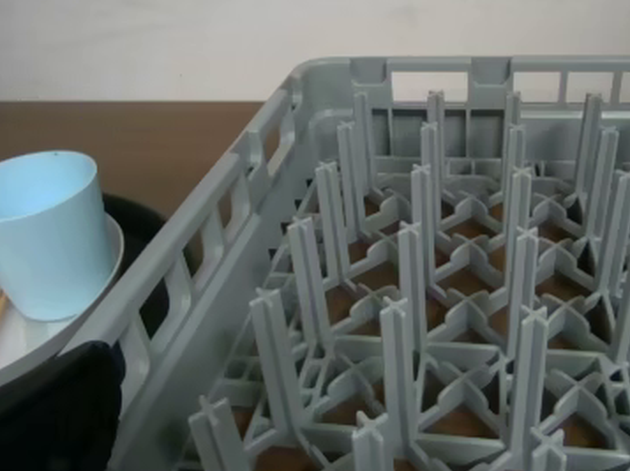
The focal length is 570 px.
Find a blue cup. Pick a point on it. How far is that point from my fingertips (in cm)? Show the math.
Where the fingertips would meet: pixel (387, 374), depth ≈ 9.5 cm
Blue cup: pixel (43, 237), depth ≈ 30.8 cm
Forward = object depth - fingertip depth = 30.8 - 9.5 = 21.3 cm
Right of the fingertips ≈ -18.7 cm
Down from the fingertips ≈ 0.5 cm
Distance = sqrt(forward^2 + right^2 + down^2) = sqrt(21.3^2 + (-18.7)^2 + 0.5^2) = 28.3 cm
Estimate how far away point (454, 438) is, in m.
0.247
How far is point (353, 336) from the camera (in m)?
0.310
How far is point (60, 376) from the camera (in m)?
0.079
